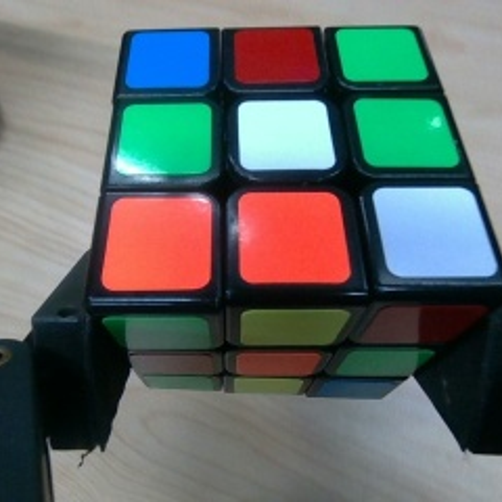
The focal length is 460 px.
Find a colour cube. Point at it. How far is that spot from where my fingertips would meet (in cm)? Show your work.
Where the fingertips would meet: at (257, 277), depth ≈ 11.2 cm
Colour cube: at (298, 266), depth ≈ 6.8 cm
Ahead = object depth − fingertip depth = 6.8 − 11.2 = -4.4 cm
Right of the fingertips ≈ 0.3 cm
Down from the fingertips ≈ -0.4 cm
Distance = √(ahead² + right² + down²) = √((-4.4)² + 0.3² + (-0.4)²) = 4.4 cm
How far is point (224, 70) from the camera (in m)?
0.088
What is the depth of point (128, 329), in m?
0.073
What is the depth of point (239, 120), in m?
0.082
